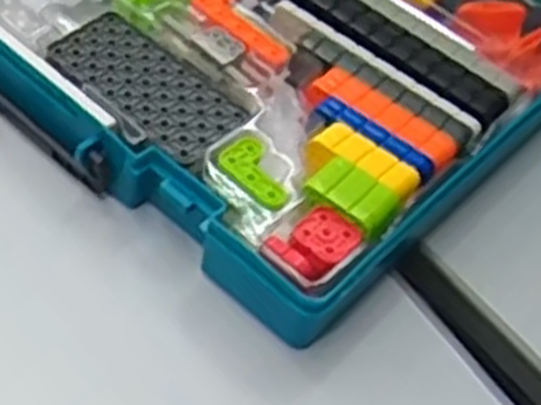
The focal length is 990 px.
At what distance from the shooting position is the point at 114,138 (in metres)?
0.45

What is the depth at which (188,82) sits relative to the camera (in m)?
0.49

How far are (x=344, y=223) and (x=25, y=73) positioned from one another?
0.17 metres

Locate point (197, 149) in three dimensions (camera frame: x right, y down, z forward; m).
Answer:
(-0.034, -0.025, 0.460)

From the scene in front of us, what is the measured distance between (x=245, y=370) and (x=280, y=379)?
1.5cm

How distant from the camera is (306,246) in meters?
0.44

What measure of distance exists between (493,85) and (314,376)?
18.1 cm

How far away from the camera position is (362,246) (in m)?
0.44

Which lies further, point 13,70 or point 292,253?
point 13,70

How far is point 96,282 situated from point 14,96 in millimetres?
112

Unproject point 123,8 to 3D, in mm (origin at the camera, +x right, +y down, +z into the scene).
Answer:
(-77, -103, 515)

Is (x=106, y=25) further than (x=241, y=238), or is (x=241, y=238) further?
(x=106, y=25)

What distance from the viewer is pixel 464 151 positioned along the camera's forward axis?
0.49 metres

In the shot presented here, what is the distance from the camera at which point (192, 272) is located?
1.493 feet

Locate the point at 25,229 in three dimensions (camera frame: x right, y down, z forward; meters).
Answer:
(-0.112, 0.013, 0.445)

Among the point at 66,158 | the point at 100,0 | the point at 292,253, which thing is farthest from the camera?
the point at 100,0

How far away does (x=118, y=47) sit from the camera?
19.38 inches

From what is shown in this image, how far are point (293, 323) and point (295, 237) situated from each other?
0.04 meters

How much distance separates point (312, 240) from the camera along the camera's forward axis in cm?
43.8

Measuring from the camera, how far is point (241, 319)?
447 mm

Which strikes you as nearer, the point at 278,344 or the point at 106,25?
the point at 278,344

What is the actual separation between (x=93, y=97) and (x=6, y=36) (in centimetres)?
5.8

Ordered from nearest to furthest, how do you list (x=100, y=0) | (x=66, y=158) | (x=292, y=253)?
(x=292, y=253) < (x=66, y=158) < (x=100, y=0)
